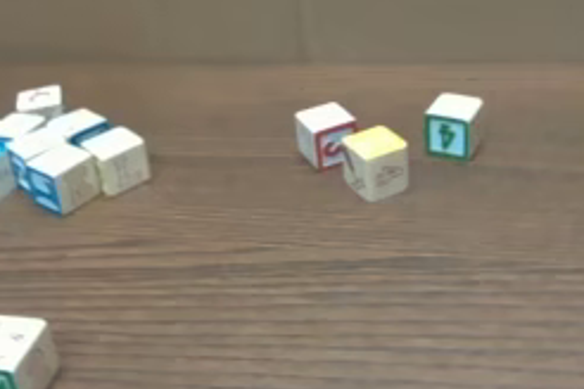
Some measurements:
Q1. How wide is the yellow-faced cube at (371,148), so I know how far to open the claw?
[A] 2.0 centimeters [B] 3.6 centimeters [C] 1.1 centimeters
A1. [B] 3.6 centimeters

